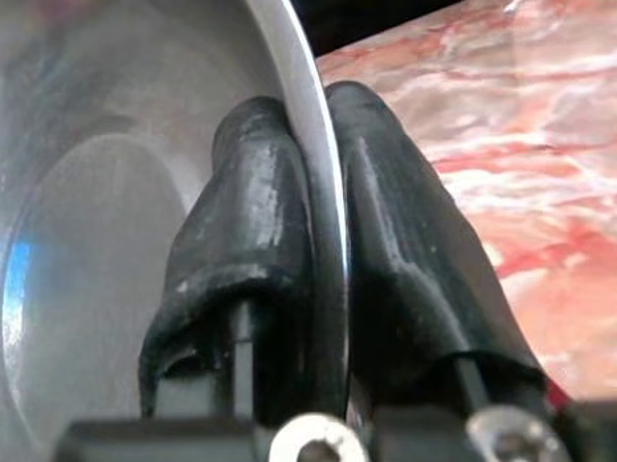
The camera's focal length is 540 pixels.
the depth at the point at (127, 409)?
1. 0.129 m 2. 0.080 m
1
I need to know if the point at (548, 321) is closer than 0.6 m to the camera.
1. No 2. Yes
2
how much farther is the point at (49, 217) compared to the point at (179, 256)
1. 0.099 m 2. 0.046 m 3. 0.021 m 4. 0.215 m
1
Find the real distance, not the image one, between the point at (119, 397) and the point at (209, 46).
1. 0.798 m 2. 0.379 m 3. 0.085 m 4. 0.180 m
3
